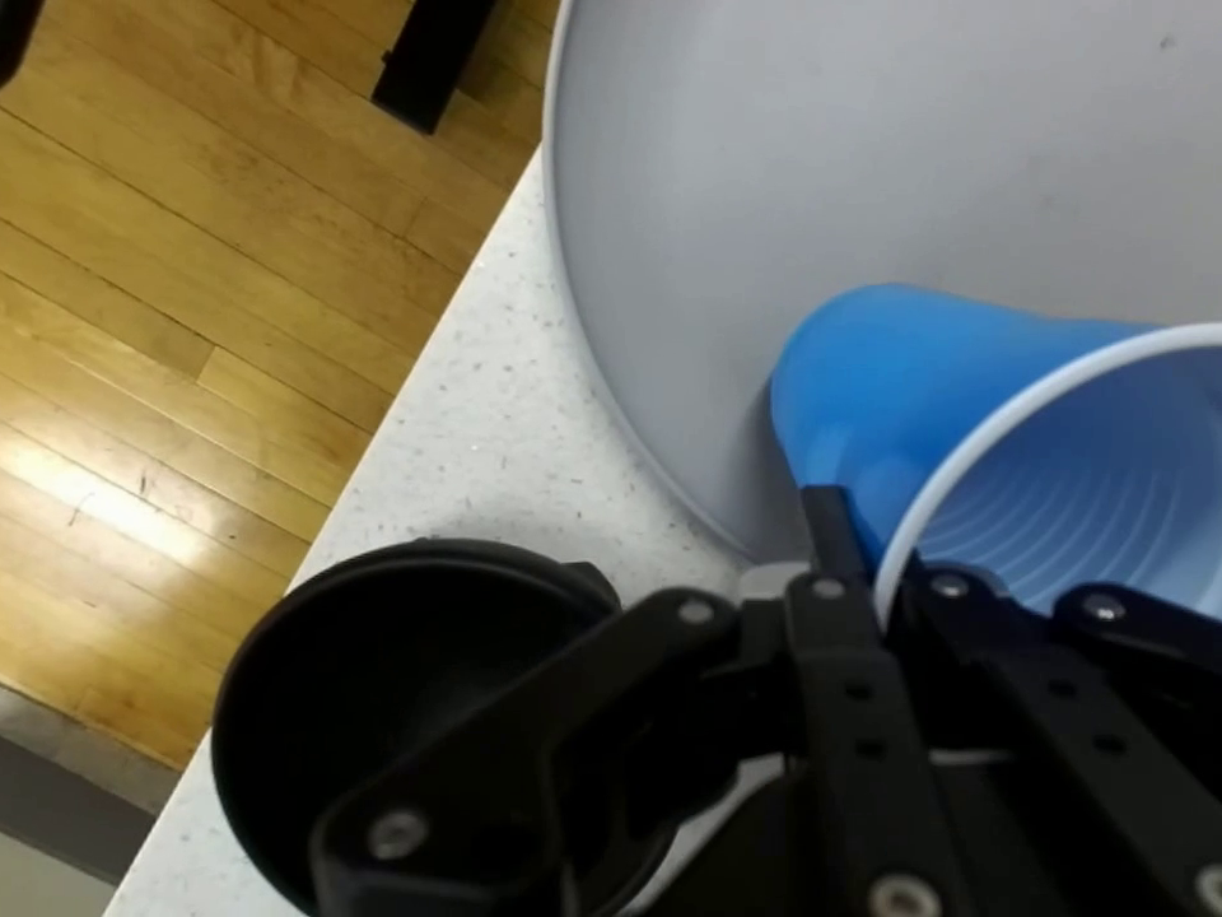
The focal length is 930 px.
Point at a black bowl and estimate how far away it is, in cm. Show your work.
Pixel: (393, 641)
Edges: (230, 824), (507, 546)
Size in pixels = sqrt((507 - 230)**2 + (824 - 546)**2) = 392 px
Actual size ~ 10.6 cm
Depth = focal length * actual size / size in pixels = 930 * 10.6 / 392 = 25.1 cm
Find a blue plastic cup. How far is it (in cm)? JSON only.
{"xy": [1180, 462], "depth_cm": 16.8}
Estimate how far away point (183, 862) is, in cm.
31.5
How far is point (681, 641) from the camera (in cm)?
11.5
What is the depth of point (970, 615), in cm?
12.2
